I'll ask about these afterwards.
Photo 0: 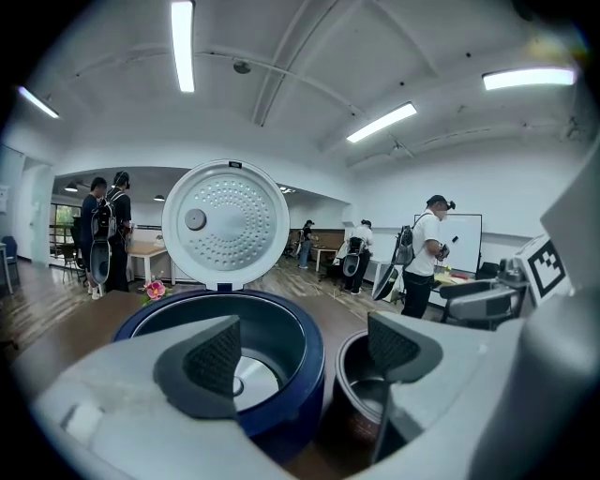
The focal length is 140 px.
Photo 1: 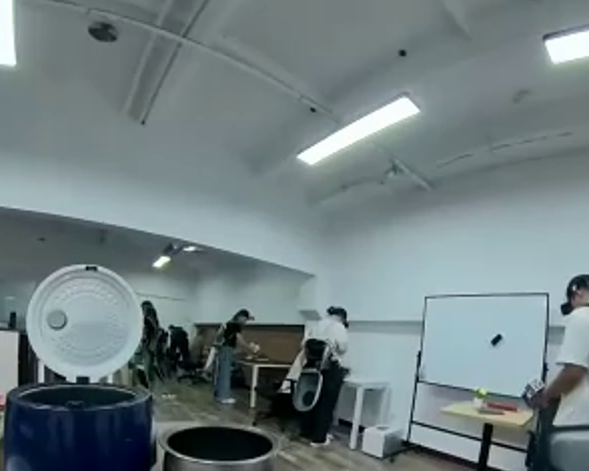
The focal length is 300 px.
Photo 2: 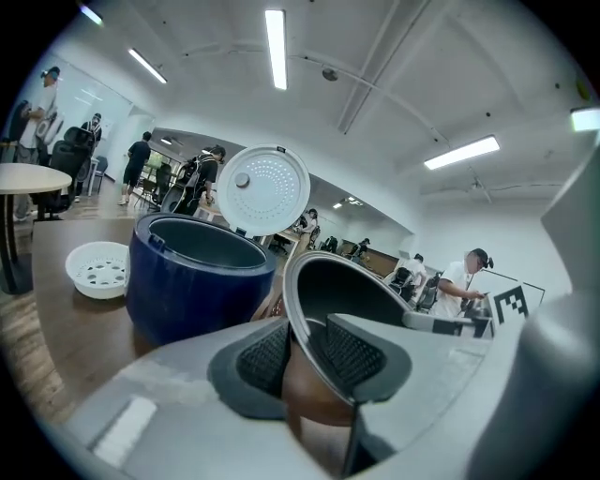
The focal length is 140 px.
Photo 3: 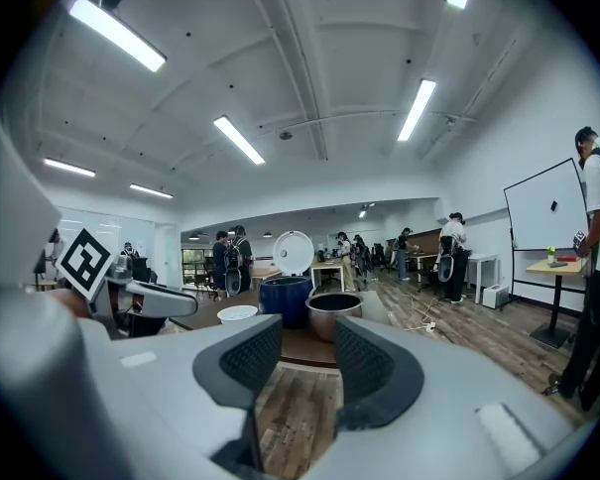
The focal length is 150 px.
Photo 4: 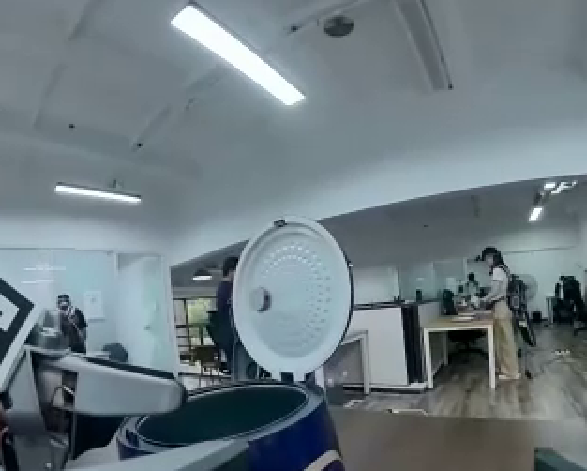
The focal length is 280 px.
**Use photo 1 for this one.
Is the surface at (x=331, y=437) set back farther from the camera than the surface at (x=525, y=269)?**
yep

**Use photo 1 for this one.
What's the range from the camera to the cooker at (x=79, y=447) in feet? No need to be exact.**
1ft

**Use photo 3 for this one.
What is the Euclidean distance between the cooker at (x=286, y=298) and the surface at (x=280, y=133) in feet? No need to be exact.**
7ft

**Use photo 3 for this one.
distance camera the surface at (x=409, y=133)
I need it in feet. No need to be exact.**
6ft

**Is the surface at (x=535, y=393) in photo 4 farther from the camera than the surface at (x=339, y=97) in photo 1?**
nope

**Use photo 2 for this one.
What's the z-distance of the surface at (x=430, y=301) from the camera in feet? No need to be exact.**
3ft

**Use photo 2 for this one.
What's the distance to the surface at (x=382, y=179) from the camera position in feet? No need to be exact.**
9ft

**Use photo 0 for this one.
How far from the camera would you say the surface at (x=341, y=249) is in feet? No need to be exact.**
12ft

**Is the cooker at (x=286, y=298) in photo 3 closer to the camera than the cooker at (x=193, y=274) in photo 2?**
nope

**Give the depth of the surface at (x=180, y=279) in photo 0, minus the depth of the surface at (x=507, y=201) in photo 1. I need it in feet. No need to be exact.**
-2ft

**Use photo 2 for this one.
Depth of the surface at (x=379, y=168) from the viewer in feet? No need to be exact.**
9ft

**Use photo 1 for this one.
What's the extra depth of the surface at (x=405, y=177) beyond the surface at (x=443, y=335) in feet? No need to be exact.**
3ft

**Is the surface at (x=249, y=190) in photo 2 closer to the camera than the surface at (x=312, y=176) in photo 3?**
yep

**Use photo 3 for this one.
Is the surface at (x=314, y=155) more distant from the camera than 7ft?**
yep

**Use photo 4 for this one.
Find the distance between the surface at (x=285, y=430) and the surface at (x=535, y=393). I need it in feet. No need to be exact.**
10ft

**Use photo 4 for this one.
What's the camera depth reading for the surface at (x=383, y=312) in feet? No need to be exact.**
9ft

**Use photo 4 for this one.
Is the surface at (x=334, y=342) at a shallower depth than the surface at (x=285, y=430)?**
nope

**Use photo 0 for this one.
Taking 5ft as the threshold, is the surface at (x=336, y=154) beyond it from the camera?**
yep

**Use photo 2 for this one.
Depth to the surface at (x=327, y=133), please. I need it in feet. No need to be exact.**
9ft

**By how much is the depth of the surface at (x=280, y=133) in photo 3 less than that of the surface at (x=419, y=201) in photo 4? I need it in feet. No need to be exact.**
3ft

